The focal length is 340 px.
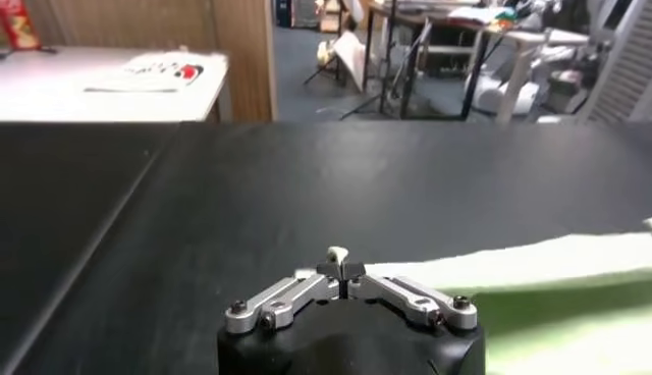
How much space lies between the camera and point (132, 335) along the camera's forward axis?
261 millimetres

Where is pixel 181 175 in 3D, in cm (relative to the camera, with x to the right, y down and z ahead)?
(-19.7, -1.7, 45.4)

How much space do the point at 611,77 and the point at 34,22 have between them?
213.2 centimetres

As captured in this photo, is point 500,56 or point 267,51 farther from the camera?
point 500,56

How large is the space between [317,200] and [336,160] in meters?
0.10

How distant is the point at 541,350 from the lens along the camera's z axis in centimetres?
26.0

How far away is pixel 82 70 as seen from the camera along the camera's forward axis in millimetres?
815

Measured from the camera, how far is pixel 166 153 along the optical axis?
0.50 m

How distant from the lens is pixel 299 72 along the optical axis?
12.138 ft

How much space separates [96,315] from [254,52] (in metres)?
0.89

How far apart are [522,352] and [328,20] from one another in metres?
6.07

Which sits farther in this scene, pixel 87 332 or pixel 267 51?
pixel 267 51

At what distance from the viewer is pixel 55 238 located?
345 millimetres

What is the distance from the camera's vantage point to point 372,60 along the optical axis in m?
3.36

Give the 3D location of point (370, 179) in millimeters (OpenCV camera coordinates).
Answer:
(61, -12, 467)

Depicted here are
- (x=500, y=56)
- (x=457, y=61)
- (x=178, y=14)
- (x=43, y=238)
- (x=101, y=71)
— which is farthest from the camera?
(x=457, y=61)

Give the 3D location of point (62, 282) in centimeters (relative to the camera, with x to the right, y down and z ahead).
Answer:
(-23.9, 8.5, 30.1)

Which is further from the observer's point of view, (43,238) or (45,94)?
(45,94)

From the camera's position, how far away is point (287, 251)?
347mm

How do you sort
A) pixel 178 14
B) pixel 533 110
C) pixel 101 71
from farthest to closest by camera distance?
pixel 533 110 > pixel 178 14 > pixel 101 71

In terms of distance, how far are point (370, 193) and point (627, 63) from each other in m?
1.47

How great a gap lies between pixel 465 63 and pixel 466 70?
0.280 ft

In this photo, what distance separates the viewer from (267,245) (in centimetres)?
35.4
